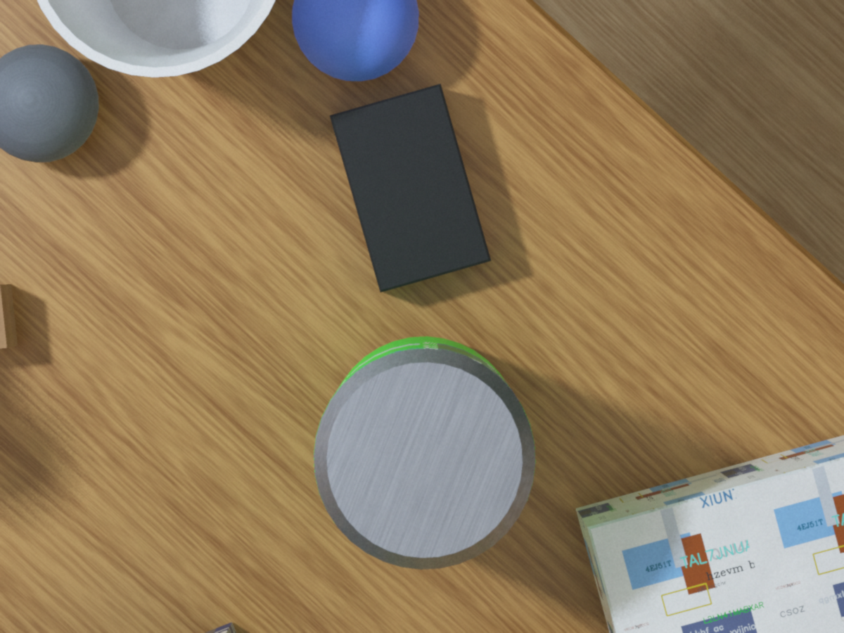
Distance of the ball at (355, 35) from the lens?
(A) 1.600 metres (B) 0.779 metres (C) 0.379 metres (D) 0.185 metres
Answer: B
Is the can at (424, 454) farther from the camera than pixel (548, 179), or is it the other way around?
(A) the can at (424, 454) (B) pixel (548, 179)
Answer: B
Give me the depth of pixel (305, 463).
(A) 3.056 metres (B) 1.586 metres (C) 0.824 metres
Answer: C
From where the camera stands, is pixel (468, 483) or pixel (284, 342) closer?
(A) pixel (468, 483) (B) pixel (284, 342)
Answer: A
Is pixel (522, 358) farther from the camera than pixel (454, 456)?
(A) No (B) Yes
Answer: B
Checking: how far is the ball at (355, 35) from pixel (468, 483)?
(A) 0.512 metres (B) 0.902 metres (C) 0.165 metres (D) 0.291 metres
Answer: C
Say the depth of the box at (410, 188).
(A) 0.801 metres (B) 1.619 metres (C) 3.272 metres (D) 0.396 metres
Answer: A
